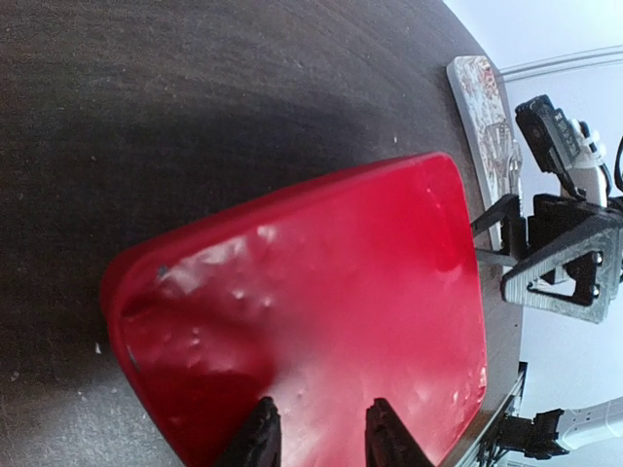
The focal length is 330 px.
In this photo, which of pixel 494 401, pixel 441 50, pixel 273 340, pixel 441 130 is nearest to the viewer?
pixel 273 340

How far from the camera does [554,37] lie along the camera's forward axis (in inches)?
18.42

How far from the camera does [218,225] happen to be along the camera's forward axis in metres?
0.086

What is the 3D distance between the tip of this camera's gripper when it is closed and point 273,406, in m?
0.017

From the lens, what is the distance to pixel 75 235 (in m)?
0.105

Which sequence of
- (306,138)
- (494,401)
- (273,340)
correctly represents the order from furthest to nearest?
(494,401) > (306,138) > (273,340)

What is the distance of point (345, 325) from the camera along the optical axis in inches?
4.53

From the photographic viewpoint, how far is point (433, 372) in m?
0.156

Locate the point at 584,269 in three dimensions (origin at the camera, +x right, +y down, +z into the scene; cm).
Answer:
(16.3, 1.6, 15.6)

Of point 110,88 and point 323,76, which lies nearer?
point 110,88

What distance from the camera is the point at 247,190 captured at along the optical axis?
0.532 ft

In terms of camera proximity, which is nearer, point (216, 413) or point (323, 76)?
point (216, 413)

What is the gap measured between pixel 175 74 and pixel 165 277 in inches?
4.40

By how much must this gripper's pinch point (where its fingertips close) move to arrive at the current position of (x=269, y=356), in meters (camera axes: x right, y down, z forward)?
(-0.016, -0.019, 0.000)

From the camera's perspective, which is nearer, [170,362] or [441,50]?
[170,362]

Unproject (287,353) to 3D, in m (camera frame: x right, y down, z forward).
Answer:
(-0.010, 0.034, 0.098)

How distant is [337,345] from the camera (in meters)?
0.112

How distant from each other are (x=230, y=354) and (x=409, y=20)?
375 mm

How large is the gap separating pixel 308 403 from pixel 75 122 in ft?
0.465

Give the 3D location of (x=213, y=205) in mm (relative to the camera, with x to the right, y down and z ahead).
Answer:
(-50, -18, 149)

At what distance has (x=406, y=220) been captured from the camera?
141mm

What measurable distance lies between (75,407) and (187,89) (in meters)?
0.152

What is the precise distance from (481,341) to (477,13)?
1.876 ft

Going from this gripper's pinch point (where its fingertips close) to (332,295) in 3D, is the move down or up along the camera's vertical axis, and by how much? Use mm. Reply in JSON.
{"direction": "up", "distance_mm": 35}

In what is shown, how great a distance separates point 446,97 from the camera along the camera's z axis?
0.347 meters

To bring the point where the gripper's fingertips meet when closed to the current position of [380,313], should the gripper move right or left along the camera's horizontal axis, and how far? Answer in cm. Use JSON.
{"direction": "right", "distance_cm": 2.3}
